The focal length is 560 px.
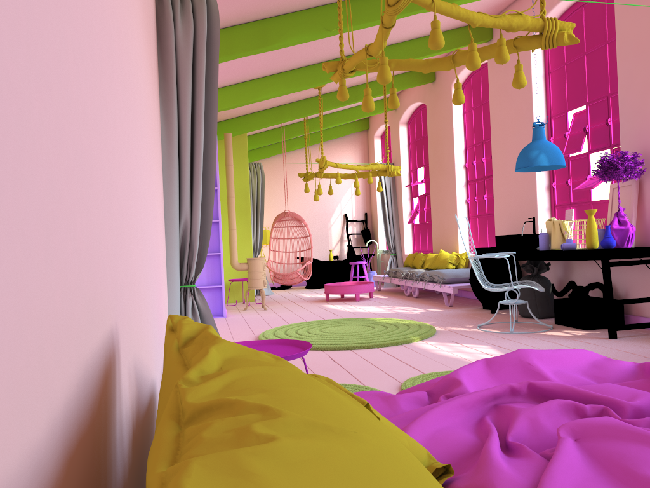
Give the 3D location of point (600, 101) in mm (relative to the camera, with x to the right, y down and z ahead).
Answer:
(3119, -1678, 6366)

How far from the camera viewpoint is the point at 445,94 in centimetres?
978

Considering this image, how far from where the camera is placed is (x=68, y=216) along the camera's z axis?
899 millimetres

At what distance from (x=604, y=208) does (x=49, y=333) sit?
669 cm

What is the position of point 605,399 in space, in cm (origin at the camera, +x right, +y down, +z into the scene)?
(92, 49, 184)

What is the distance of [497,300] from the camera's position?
746 centimetres

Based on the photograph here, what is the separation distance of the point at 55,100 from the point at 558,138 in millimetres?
7222

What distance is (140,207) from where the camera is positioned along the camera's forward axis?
2040 mm

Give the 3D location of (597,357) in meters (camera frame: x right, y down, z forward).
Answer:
(1.24, 0.49, 2.56)

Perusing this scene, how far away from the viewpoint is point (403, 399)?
2036mm

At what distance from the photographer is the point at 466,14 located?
3633mm

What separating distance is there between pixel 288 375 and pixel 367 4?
542cm

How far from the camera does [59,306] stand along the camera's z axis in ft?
2.67

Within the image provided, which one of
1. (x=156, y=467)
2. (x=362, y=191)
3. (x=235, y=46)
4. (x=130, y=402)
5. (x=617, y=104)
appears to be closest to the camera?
(x=156, y=467)

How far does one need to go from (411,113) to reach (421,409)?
416 inches

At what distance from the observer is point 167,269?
11.2ft

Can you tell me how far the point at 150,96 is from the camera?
2.80m

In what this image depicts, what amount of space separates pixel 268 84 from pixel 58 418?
7.10 meters

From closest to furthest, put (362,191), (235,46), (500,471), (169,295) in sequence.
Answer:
(500,471) < (169,295) < (235,46) < (362,191)

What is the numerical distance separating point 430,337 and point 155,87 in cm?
364

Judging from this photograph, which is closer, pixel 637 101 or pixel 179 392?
pixel 179 392

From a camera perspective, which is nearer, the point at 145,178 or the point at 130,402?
the point at 130,402

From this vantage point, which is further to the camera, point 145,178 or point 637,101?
point 637,101
